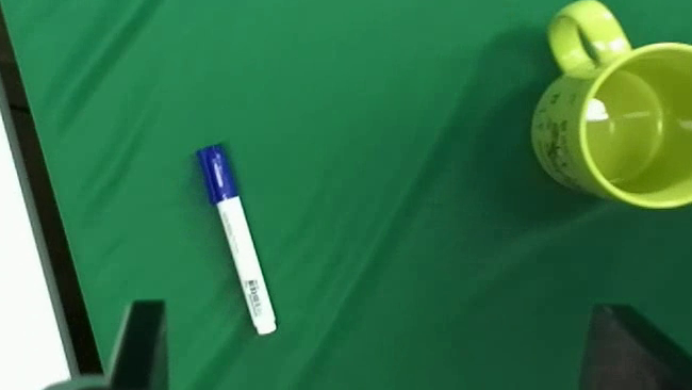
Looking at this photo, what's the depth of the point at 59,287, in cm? 56.1 centimeters.
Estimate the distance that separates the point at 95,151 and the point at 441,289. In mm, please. 251 millimeters.
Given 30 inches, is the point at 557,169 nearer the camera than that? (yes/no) Yes.
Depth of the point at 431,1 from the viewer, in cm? 51.9 centimeters.
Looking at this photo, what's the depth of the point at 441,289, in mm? 535 millimeters.
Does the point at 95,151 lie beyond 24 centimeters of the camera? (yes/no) Yes.
